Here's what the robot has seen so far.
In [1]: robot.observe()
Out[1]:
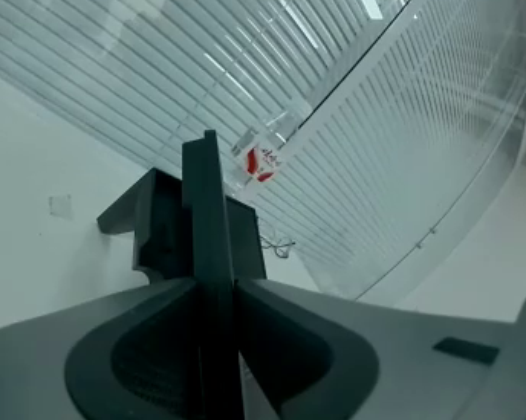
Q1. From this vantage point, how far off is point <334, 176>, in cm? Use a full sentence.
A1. The z-distance from the camera to point <334, 176> is 55.5 centimeters.

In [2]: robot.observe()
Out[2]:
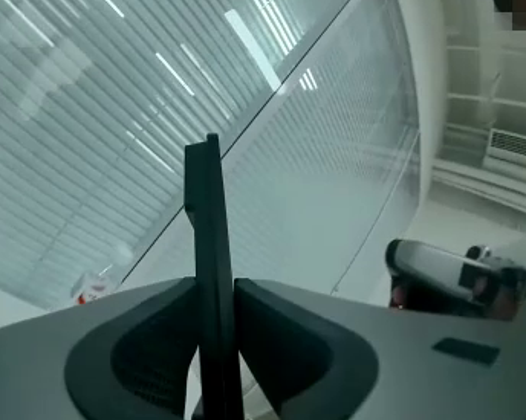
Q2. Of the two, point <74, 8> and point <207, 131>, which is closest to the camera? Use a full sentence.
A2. When point <74, 8> and point <207, 131> are compared by distance to the camera, the closer is point <74, 8>.

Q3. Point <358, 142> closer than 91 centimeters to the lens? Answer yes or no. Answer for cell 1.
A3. Yes

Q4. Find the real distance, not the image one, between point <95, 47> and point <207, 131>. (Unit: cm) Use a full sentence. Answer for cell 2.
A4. The distance from point <95, 47> to point <207, 131> is 26.3 centimeters.

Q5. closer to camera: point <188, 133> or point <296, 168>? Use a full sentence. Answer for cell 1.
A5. In the depth comparison of point <188, 133> and point <296, 168>, the closer one is point <188, 133>.

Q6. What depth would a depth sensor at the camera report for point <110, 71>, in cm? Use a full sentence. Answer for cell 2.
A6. Point <110, 71> sits 27.0 centimeters from the camera.

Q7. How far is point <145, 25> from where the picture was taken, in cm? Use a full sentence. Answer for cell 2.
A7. The estimated depth of point <145, 25> from the camera is 27.1 centimeters.

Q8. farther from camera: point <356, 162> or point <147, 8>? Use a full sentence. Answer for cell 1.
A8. Of point <356, 162> and point <147, 8>, the camera is farther from point <356, 162>.

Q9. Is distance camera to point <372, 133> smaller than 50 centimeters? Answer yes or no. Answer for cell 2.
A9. No

